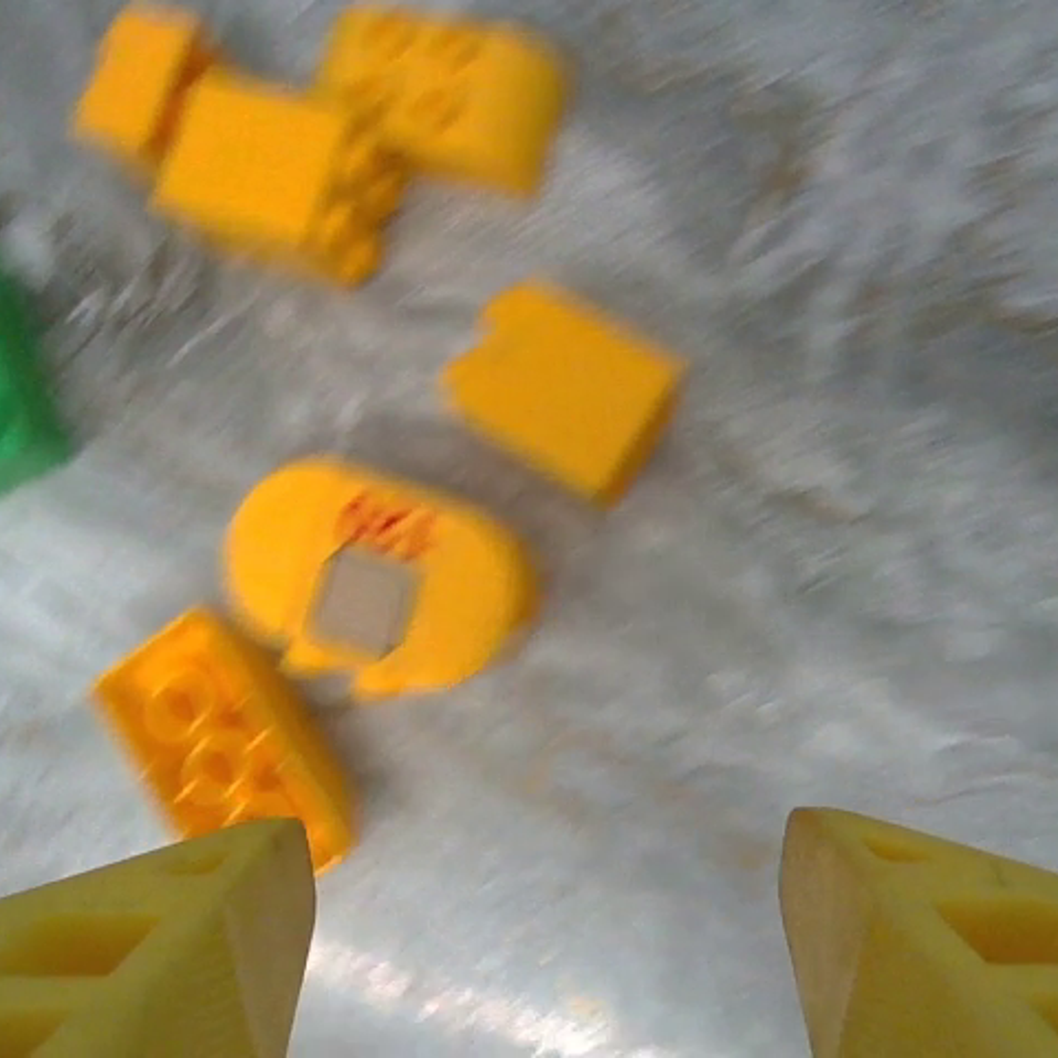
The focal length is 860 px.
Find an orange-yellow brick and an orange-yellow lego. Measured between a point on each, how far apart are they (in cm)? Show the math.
Orange-yellow brick: at (274, 170), depth: about 18.7 cm
Orange-yellow lego: at (230, 750), depth: about 18.7 cm
Difference in the image plane: about 12.7 cm
Depth difference = 18.7 - 18.7 = 0.0 cm
Distance = sqrt(difference in the image plane^2 + depth difference^2) = sqrt(12.7^2 + 0.0^2) = 12.7 cm
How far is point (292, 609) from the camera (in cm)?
17.7
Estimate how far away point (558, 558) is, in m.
0.202
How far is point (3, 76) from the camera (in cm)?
23.5
